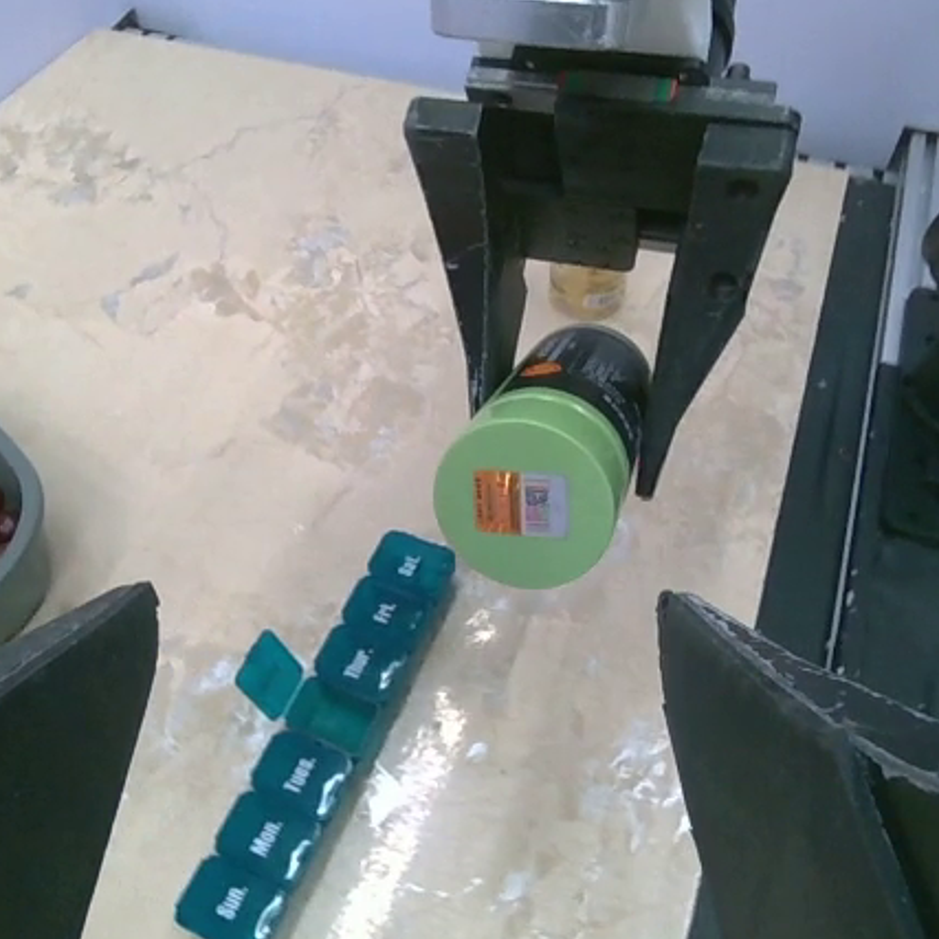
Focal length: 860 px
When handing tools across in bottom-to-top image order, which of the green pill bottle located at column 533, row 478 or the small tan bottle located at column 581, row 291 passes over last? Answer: The small tan bottle
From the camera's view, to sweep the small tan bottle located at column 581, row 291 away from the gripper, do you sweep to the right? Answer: Yes
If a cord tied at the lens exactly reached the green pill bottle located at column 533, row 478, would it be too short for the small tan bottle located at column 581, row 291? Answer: Yes
